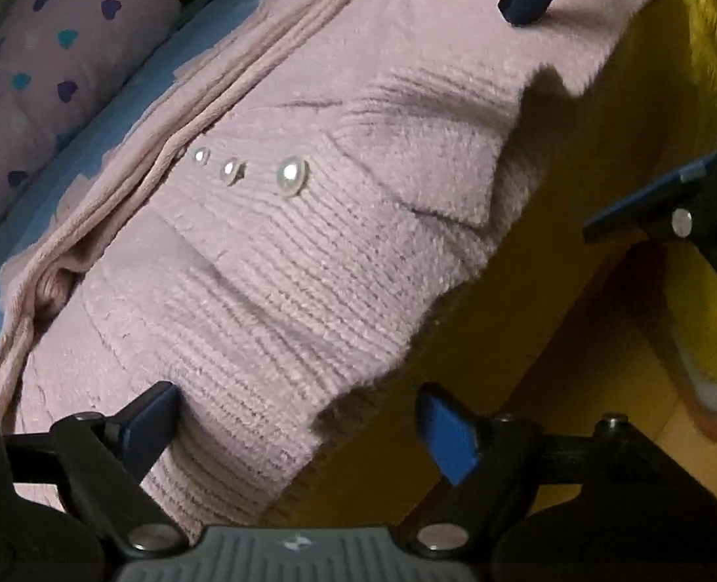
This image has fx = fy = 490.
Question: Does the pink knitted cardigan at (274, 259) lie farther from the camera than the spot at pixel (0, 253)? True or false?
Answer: False.

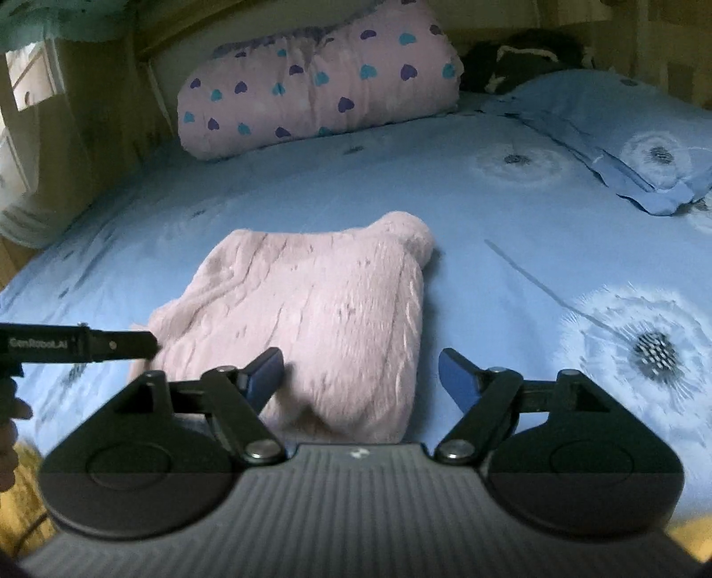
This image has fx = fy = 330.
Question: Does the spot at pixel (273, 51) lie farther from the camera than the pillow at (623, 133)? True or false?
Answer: True.

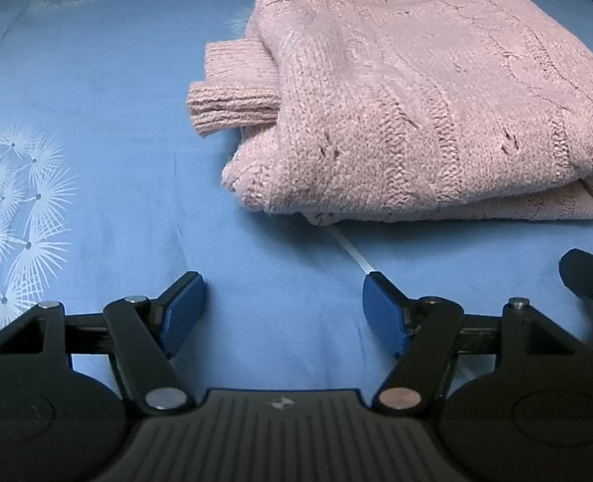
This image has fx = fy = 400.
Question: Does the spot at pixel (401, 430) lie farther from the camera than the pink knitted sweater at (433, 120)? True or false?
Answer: False.

